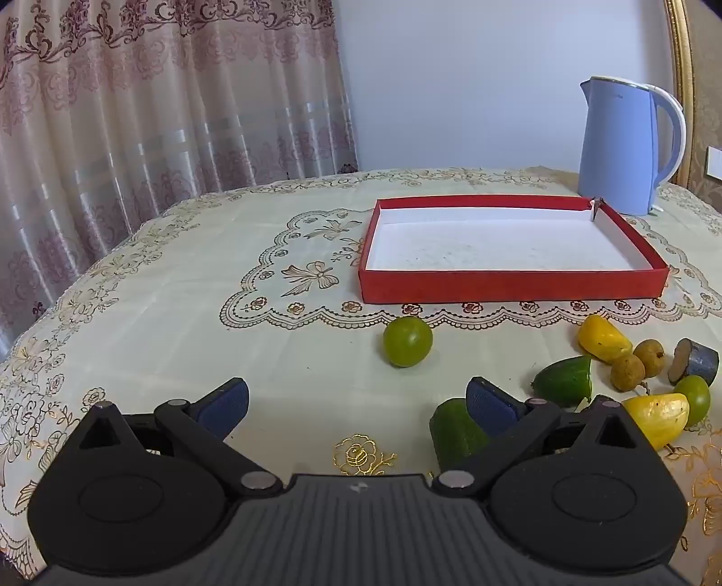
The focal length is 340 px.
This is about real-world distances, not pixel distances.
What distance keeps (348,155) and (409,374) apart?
1.33m

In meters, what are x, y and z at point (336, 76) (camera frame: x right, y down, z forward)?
(-0.088, -0.916, 1.170)

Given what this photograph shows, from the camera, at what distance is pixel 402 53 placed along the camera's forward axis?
103.1 cm

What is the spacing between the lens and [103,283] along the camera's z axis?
16.60 inches

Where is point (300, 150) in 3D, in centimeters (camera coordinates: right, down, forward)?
(-22.2, -57.4, 120.1)

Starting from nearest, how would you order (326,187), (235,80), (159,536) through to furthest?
(159,536)
(326,187)
(235,80)

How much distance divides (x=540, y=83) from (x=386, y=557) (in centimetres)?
133.3

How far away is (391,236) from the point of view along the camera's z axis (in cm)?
40.2

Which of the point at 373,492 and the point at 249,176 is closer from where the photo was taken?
the point at 373,492

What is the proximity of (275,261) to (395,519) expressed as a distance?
369 mm

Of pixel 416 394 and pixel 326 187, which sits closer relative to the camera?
pixel 416 394

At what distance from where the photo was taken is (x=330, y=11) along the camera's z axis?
3.287 ft

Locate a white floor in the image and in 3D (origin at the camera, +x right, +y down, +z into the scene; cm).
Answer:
(507, 249), at (16.6, -5.5, 34.7)

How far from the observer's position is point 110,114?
591mm

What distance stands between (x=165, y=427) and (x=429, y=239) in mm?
356

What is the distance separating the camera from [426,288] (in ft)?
0.91

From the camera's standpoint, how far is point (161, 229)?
0.59m

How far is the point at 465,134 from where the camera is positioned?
1128mm

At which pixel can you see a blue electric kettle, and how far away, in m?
(627, 149), 0.370 m

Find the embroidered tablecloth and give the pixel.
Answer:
[180, 316]
